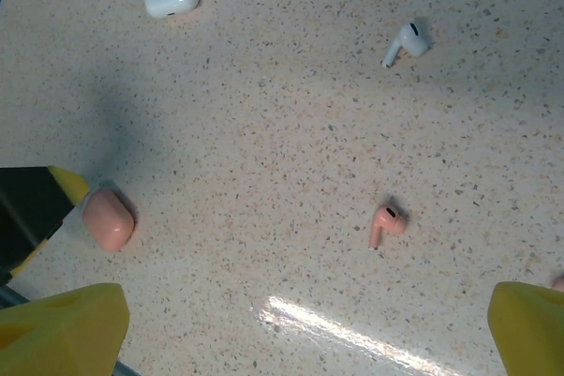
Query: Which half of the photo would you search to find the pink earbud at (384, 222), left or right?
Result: Right
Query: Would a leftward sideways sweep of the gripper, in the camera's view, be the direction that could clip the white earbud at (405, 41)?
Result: No
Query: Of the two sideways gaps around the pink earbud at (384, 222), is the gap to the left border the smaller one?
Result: No
